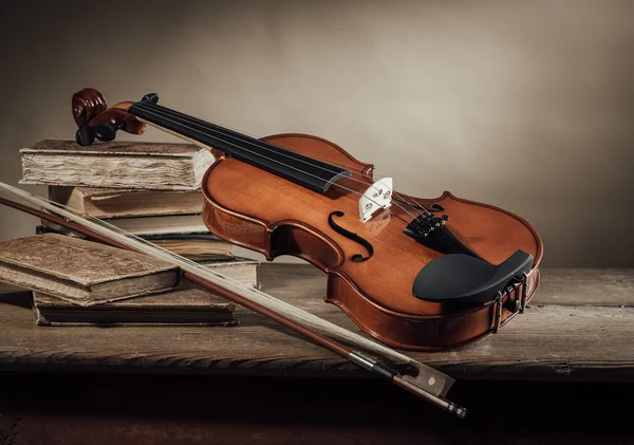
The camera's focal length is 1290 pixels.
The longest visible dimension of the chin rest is 10 centimetres.
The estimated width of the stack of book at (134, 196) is 28 centimetres.
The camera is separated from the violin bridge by 127 centimetres.
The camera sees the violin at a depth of 124 centimetres.
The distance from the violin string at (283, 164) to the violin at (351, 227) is 12 centimetres.
